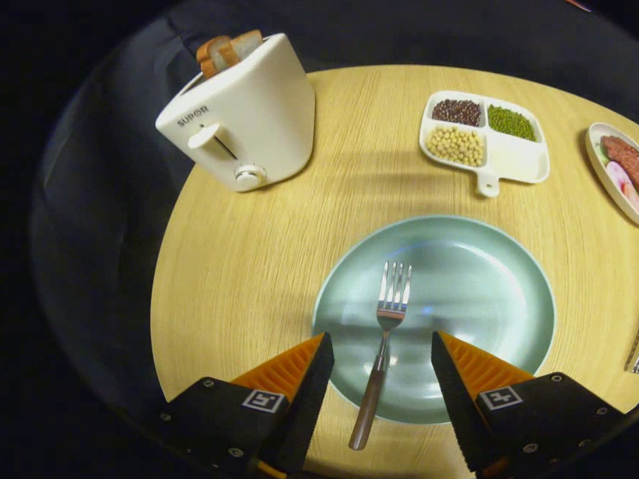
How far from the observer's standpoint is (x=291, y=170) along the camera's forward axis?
0.903 ft

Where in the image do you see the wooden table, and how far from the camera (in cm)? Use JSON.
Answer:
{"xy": [236, 260], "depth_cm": 28.9}

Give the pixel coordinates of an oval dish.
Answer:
(598, 164)

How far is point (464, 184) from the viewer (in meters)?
0.223

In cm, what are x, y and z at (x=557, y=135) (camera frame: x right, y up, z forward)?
(33.0, 18.5, 18.8)

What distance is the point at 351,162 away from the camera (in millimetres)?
281

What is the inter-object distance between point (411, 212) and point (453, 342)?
6.28 inches

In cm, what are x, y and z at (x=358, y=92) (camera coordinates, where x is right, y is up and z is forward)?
(4.7, 28.1, 33.1)

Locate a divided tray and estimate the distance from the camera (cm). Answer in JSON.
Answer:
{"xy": [516, 160], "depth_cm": 19.7}

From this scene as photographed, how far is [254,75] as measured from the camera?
0.150 metres

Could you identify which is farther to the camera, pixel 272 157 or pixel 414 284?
pixel 272 157

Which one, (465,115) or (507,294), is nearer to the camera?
(507,294)

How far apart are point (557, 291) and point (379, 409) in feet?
0.718

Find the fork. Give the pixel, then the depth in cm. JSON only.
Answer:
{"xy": [382, 348], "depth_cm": 18.4}

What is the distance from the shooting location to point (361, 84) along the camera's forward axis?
34.0 cm

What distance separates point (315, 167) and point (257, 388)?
0.278 meters

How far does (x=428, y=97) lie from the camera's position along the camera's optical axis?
284 millimetres

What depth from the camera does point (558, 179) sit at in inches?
6.93

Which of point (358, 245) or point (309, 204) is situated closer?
point (358, 245)

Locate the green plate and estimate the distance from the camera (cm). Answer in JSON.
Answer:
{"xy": [493, 289], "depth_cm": 17.0}

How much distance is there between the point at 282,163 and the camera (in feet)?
0.850

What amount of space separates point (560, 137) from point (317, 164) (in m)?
0.364
